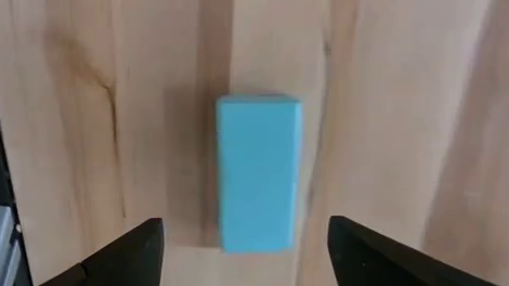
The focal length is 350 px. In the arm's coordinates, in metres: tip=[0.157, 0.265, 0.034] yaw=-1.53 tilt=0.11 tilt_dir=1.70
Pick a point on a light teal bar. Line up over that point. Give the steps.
Light teal bar: pixel (259, 172)
Where the gripper would land: (252, 191)
Offset right in the picture ~ 0.002 m
Offset up in the picture ~ 0.008 m
Picture right, in the arm's axes = (cos(yaw), sin(yaw)) = (cos(-1.53), sin(-1.53)) = (0.041, -0.999)
Picture up, in the arm's axes = (-sin(yaw), cos(yaw)) = (0.999, 0.041)
Move = offset right * picture right + offset up * picture up = 0.002 * (0.041, -0.999) + 0.008 * (0.999, 0.041) = (0.008, -0.002) m
Target = tip + move = (0.157, 0.265) + (0.008, -0.002) = (0.165, 0.263) m
Distance to move = sqrt(0.008**2 + (-0.002)**2) = 0.008 m
Lined up before moving (within 0.02 m)? 0.008 < 0.02, so yes
